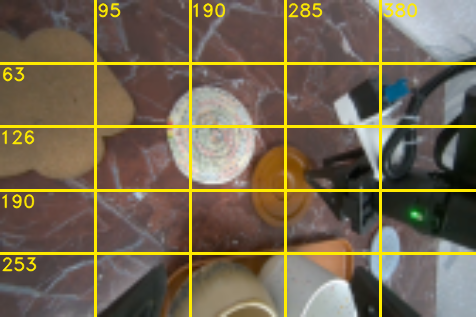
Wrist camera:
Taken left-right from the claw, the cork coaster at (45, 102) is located 17 centimeters to the left.
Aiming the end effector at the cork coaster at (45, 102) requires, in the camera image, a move up.
